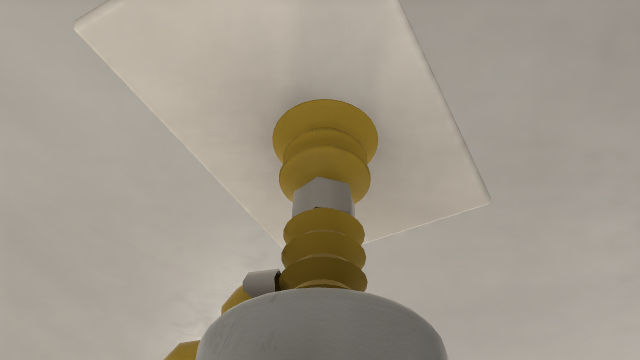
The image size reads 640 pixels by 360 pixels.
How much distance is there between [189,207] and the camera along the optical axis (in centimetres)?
50.3

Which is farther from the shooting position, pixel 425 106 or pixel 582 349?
pixel 582 349

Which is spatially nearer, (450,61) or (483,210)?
(450,61)

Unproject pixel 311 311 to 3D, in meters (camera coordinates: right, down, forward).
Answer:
(-0.001, 0.017, 0.069)

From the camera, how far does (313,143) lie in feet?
0.37

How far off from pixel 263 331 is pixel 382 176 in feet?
0.23

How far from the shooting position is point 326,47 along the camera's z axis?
0.11m

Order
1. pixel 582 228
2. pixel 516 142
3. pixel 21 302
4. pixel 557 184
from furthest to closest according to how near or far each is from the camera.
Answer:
pixel 21 302 → pixel 582 228 → pixel 557 184 → pixel 516 142

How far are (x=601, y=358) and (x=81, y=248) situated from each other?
66.4 cm

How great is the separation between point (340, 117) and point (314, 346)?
61mm

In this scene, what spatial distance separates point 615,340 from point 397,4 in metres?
0.71

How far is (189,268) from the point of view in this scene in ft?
1.88

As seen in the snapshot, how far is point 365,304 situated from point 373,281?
20.63 inches

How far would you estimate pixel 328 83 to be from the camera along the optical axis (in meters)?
0.11

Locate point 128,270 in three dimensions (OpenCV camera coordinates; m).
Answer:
(-0.211, 0.100, 0.577)

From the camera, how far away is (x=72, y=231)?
1.742 ft

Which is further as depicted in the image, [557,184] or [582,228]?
[582,228]

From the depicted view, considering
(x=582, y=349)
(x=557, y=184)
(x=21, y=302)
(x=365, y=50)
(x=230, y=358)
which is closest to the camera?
(x=230, y=358)

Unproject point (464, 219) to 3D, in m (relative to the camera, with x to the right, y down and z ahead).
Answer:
(0.140, 0.038, 0.508)

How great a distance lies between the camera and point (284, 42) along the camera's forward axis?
0.347 ft

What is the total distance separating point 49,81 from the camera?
0.40 metres

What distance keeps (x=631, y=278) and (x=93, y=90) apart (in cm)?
56.9

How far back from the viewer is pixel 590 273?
0.56 metres
